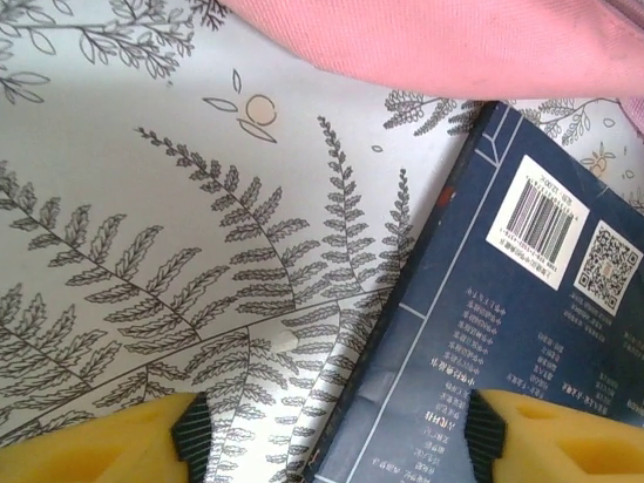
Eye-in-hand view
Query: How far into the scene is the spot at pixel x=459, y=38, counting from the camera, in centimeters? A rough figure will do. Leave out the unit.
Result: 11
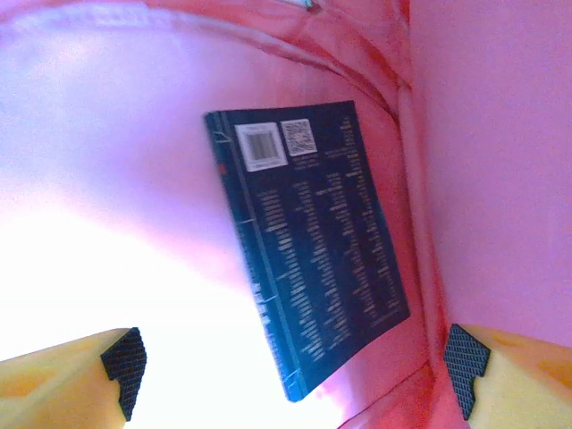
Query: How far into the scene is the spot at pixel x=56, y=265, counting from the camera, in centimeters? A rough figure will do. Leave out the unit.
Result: 18
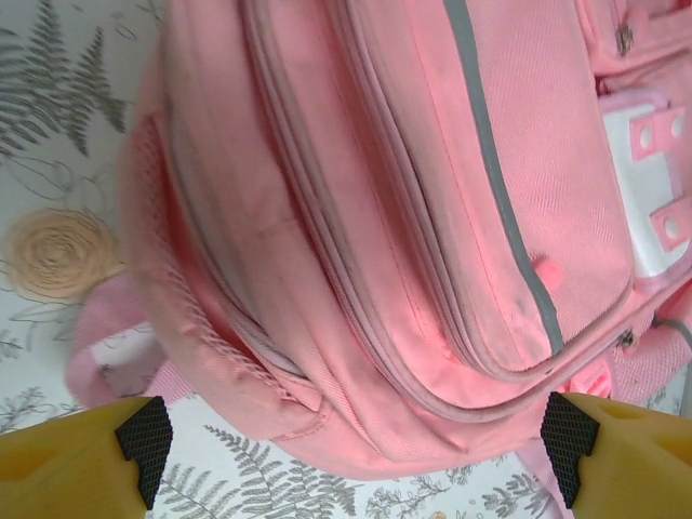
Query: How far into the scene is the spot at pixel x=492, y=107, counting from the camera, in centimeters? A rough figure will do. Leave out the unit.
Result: 19
